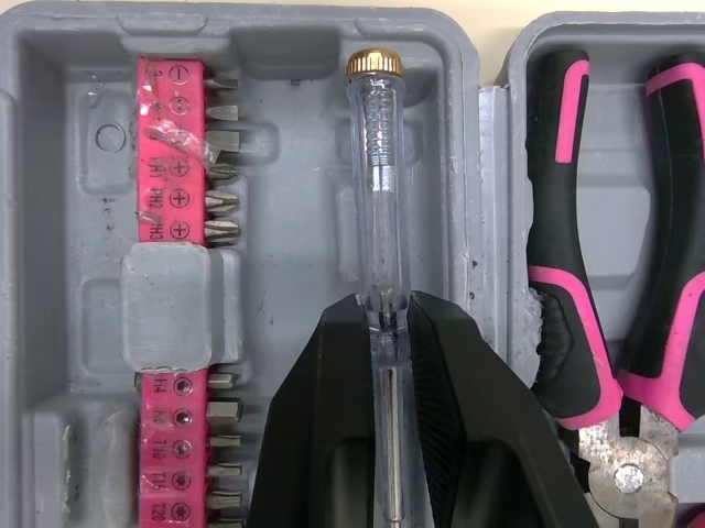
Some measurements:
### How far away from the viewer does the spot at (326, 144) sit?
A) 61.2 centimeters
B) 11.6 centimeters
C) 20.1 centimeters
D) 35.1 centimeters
B

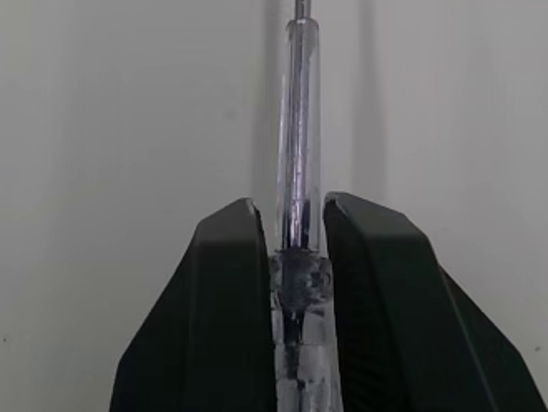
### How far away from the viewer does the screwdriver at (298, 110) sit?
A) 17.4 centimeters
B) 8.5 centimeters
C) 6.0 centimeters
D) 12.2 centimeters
D

